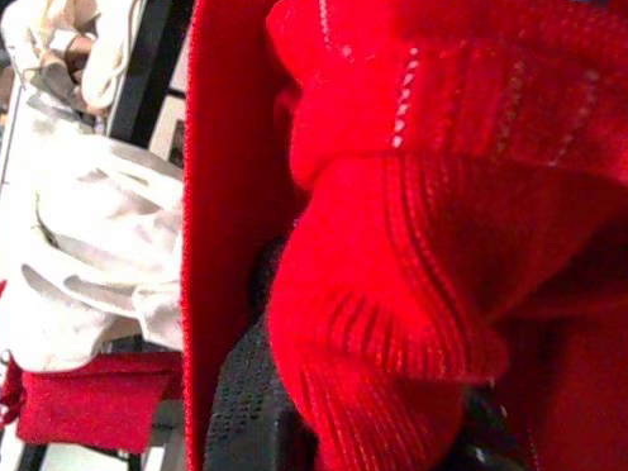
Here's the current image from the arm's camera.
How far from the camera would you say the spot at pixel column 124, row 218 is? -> 40.6 centimeters
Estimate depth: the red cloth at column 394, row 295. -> 4.9 centimeters
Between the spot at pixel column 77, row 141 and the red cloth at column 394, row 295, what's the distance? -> 39.0 centimeters
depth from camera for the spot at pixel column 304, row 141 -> 5.9 centimeters
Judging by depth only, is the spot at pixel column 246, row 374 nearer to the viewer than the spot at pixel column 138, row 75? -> yep
